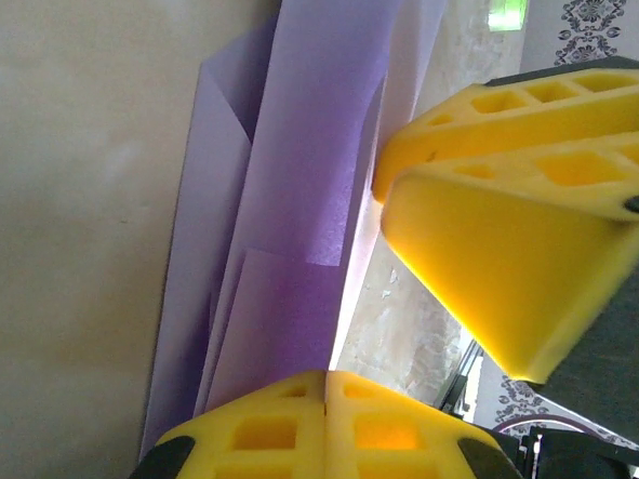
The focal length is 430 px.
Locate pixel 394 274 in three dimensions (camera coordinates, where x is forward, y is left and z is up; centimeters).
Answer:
(19.5, -3.4, -1.6)

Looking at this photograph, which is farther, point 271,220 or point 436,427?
point 271,220

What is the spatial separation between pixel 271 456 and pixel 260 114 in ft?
0.209

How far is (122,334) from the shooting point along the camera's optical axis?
0.070 m

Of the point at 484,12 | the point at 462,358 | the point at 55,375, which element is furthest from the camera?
the point at 462,358

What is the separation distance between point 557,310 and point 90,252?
0.231ft

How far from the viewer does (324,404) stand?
7.5 cm

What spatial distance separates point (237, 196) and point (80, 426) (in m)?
0.050

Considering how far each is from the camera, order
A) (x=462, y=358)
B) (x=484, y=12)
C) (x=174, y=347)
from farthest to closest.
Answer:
1. (x=462, y=358)
2. (x=484, y=12)
3. (x=174, y=347)

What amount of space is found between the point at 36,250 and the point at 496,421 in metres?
0.733

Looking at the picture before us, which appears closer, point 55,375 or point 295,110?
point 55,375

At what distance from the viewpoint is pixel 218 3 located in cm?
7.7

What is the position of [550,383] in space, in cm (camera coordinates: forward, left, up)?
(7.0, -3.9, -2.4)

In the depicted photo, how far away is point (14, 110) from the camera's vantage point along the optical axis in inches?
2.02

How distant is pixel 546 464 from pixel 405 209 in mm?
343

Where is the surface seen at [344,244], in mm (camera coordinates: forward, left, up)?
(95, -6, -1)

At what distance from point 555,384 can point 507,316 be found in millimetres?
14

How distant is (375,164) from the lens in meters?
0.097

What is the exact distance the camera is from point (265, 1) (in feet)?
0.290

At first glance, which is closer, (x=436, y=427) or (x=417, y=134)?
(x=436, y=427)

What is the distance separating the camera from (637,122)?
8.6cm

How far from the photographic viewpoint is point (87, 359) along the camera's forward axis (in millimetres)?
65

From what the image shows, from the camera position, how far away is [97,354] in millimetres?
67
